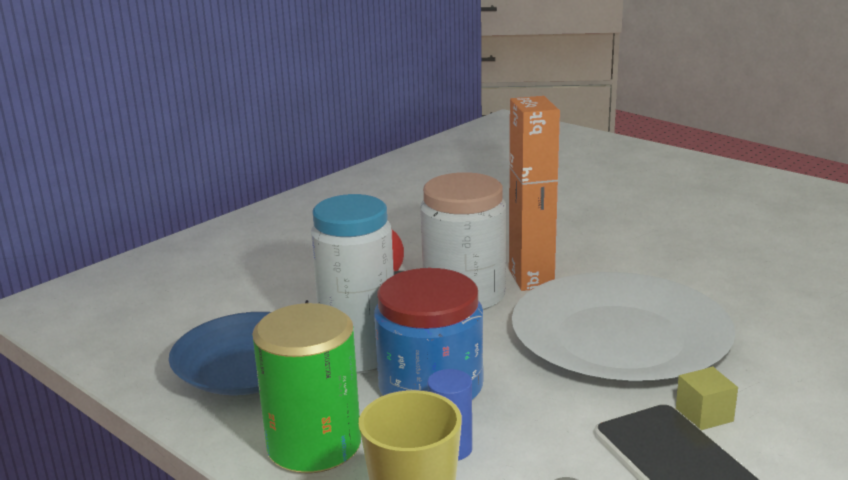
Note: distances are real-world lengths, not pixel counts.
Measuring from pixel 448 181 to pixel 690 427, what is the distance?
33.3 cm

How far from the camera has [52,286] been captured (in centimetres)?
101.2

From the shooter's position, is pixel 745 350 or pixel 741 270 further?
pixel 741 270

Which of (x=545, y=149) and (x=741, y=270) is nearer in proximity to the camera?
(x=545, y=149)

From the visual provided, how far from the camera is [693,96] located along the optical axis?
3.612 m

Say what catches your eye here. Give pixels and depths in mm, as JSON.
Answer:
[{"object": "can", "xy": [308, 387], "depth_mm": 676}, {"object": "jar", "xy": [466, 230], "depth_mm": 887}]

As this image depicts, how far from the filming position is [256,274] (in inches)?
40.29

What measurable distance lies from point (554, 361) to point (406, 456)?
27.0 cm

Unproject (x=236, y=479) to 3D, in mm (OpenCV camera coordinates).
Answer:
(-141, 180, 708)

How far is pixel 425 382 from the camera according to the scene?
75.8cm

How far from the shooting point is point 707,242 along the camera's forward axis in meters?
1.061

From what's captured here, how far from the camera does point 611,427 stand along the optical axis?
0.739m

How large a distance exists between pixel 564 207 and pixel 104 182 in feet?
1.810

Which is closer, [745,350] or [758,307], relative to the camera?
[745,350]

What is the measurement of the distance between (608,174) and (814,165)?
2.261 metres

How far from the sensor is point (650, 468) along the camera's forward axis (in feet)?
2.270

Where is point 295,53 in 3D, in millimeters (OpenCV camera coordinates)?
(-173, -250, 1268)

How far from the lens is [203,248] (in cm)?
108.9
